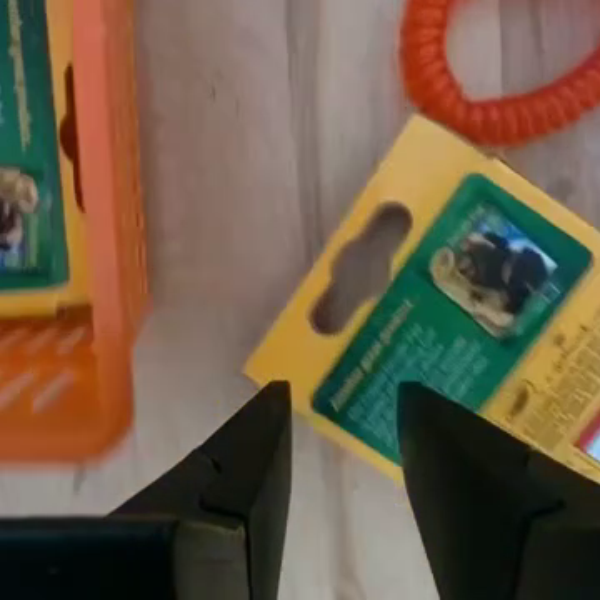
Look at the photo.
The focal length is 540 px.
fingertip-to-orange tray located at <7, 390> lateral offset (centimeters) = 5.6 to the left
vertical aim offset for the orange tray located at <7, 390>, gripper frame (centimeters) = 1.3 up
